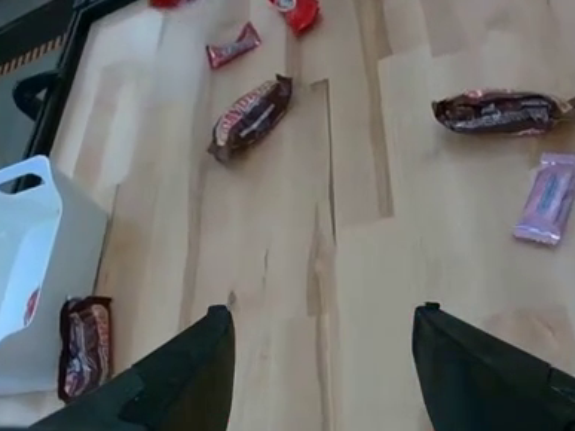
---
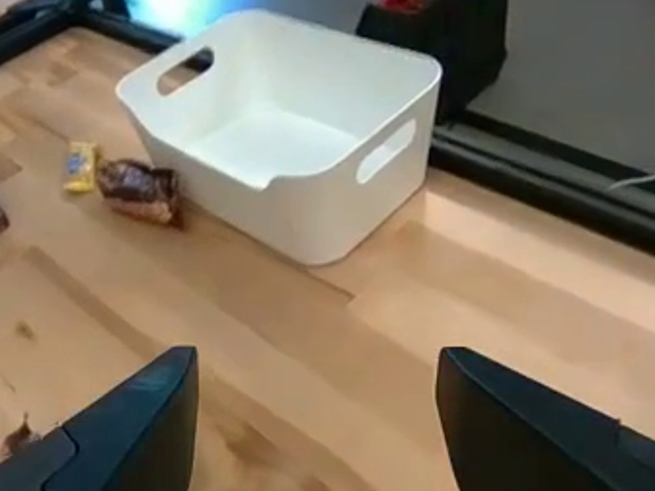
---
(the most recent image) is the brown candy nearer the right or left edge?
left
